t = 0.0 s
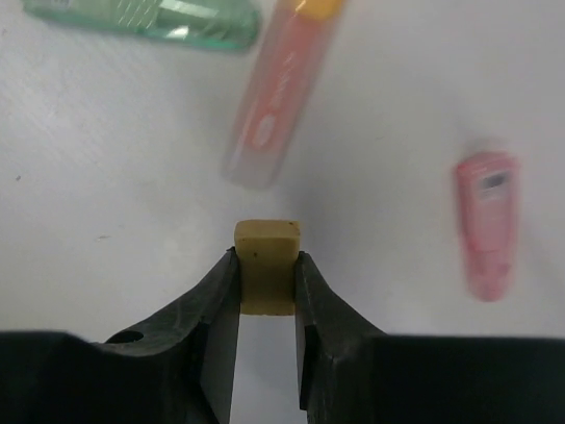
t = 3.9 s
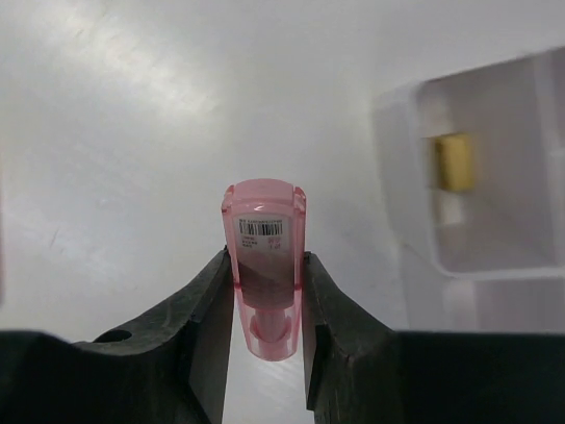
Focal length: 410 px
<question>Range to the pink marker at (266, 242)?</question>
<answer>13.3 centimetres</answer>
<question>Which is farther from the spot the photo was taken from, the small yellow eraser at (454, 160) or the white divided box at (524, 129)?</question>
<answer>the small yellow eraser</answer>
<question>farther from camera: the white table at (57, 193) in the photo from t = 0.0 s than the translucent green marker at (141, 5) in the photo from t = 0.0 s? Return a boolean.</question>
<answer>true</answer>
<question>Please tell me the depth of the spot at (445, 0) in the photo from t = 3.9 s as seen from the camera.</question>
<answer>24.0 centimetres</answer>
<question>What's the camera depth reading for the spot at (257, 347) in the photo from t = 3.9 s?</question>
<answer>17.4 centimetres</answer>
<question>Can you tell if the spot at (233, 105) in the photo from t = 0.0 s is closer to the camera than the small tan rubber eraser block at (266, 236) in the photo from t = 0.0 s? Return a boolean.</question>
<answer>false</answer>
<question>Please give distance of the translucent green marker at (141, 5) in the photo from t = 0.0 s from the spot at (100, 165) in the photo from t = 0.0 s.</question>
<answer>6.9 centimetres</answer>
